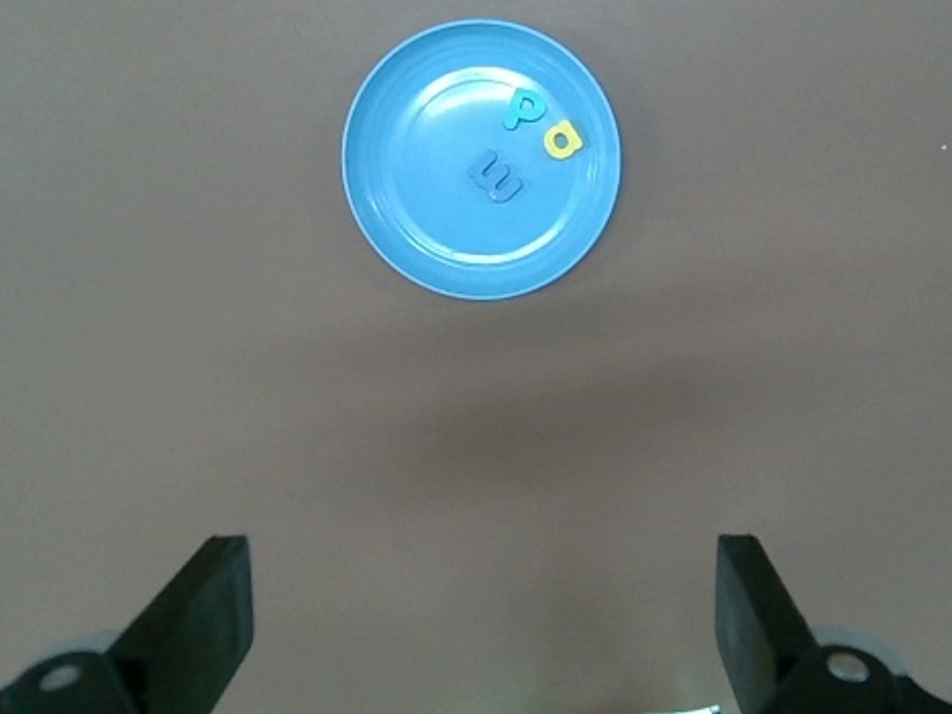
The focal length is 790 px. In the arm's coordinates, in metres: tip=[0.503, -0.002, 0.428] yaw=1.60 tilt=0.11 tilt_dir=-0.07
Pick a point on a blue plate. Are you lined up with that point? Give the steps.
Blue plate: at (482, 141)
Spot straight below the gripper: (528, 221)
Gap right in the image ≈ -0.032 m
Gap up in the image ≈ 0.059 m
Image right, in the arm's axes = (cos(yaw), sin(yaw)) = (cos(1.60), sin(1.60)) = (-0.029, 1.000)
Image up, in the arm's axes = (-sin(yaw), cos(yaw)) = (-1.000, -0.029)
Move = gap right × image right + gap up × image up = -0.032 × (-0.029, 1.000) + 0.059 × (-1.000, -0.029) = (-0.058, -0.034) m
Target = tip + move = (0.503, -0.002) + (-0.058, -0.034) = (0.445, -0.036) m
Length of the move = √((-0.058)² + (-0.034)²) = 0.067 m
Lined up (within 0.02 m)? 0.067 ≥ 0.02, so no
